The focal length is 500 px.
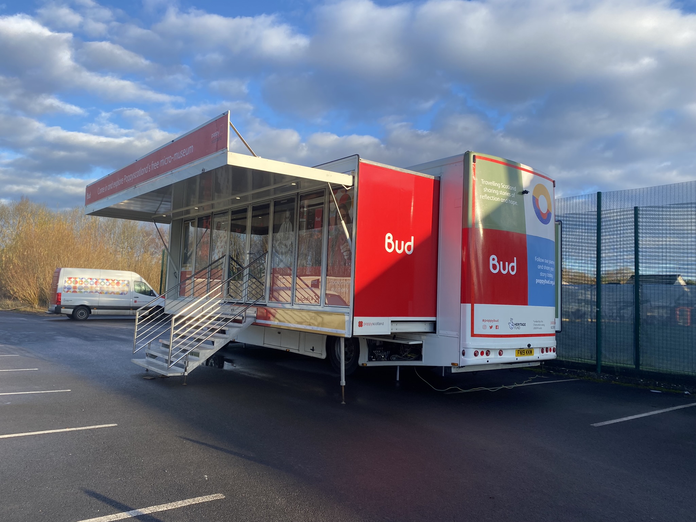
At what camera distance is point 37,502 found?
359 cm

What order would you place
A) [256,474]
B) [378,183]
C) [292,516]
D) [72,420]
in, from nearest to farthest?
[292,516] → [256,474] → [72,420] → [378,183]

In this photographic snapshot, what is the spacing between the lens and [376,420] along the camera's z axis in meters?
6.23

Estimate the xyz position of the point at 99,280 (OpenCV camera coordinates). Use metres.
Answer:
(-11.05, 0.88, 22.23)

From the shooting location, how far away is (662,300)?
9008 millimetres

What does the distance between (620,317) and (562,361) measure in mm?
1483

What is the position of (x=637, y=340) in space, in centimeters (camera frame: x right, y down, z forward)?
(534, 147, 926)

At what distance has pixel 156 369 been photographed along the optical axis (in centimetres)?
826

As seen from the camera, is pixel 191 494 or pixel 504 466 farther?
pixel 504 466

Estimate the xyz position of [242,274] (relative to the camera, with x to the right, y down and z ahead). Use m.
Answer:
(-2.15, 0.27, 10.22)

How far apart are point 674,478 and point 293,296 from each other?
19.3ft

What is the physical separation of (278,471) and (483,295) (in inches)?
152

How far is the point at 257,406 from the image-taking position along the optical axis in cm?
677

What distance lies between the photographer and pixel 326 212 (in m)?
8.09

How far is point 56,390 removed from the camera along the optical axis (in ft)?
24.3

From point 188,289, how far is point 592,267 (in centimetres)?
911

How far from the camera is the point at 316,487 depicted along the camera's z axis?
3.99 meters

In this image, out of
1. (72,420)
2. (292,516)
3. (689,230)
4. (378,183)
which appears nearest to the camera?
(292,516)

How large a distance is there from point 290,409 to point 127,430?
2.02m

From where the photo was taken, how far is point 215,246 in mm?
11273

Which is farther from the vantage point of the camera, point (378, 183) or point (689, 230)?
point (689, 230)

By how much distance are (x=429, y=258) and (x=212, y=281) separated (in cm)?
580
